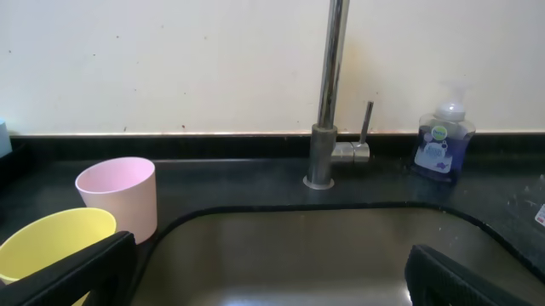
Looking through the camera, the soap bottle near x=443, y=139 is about 41 centimeters away.
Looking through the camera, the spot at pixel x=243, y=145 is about 47 centimeters away.
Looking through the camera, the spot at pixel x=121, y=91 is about 44 centimeters away.
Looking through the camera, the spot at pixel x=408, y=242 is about 34 centimeters away.
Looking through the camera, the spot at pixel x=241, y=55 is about 43 centimeters away.
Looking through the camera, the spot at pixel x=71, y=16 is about 39 centimeters away.
